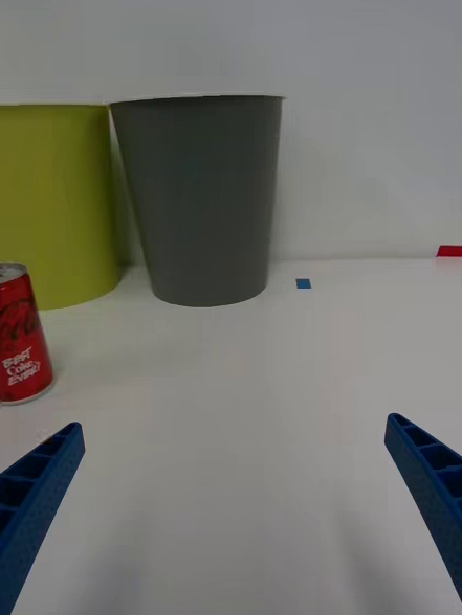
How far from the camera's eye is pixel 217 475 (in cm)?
25.7

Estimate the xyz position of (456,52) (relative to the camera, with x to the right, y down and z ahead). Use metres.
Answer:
(0.295, -0.334, 0.537)

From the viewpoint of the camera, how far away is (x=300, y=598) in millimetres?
186

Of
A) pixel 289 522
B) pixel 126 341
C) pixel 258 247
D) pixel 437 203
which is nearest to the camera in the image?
pixel 289 522

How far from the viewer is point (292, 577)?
0.639ft

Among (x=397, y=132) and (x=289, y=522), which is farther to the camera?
(x=397, y=132)

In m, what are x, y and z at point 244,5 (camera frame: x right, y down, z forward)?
(0.017, -0.381, 0.518)

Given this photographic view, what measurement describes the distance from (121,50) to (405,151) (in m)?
0.416

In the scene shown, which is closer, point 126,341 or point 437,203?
point 126,341

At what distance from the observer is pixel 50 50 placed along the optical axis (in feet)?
1.775

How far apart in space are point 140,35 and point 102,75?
0.073 metres

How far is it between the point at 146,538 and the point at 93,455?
7.9 cm

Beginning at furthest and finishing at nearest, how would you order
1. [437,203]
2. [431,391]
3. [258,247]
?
[437,203] → [258,247] → [431,391]

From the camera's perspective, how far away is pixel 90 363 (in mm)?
389

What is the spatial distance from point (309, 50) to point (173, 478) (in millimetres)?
546

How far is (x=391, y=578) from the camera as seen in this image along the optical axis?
7.59 inches

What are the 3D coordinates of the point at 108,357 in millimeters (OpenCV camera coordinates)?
(-119, 48, 399)

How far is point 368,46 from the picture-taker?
53.6 centimetres

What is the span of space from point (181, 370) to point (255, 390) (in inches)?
2.86

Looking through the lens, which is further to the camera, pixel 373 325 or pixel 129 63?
pixel 129 63

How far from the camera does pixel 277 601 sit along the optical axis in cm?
18.5

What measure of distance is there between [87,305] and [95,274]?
43 millimetres

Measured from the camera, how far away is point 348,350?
39.5 centimetres
